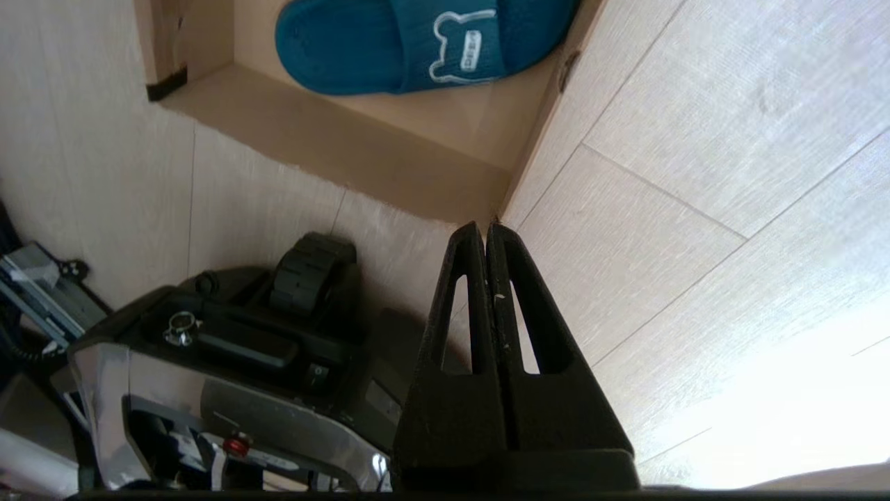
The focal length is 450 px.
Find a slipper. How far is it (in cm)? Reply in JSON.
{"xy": [359, 46], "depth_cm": 38.9}
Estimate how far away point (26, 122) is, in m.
0.63
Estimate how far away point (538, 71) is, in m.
0.40
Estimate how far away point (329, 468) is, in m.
0.42
